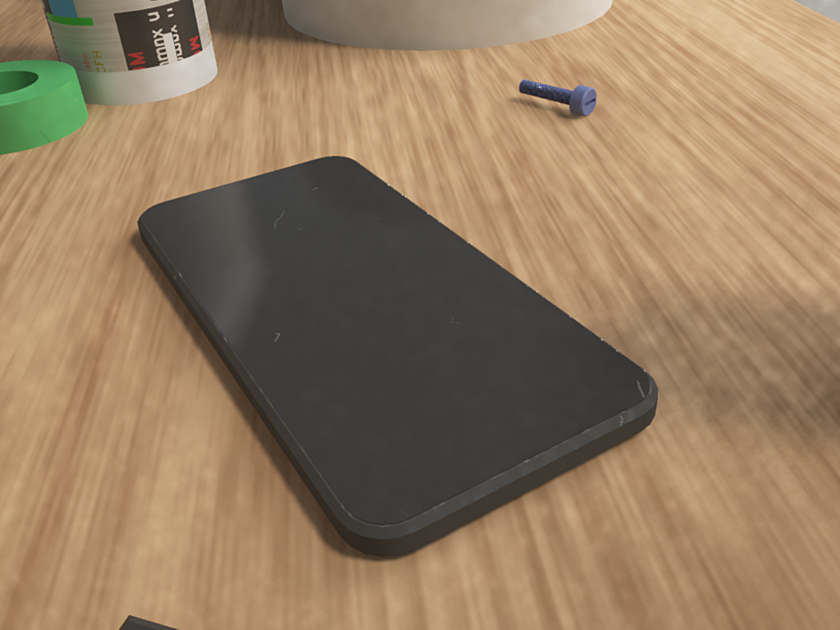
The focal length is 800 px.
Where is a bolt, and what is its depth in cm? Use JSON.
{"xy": [575, 98], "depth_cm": 31.7}
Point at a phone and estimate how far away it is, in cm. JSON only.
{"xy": [390, 350], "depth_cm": 18.9}
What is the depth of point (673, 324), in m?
0.206
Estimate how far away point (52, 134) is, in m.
0.327
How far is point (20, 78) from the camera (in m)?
0.348
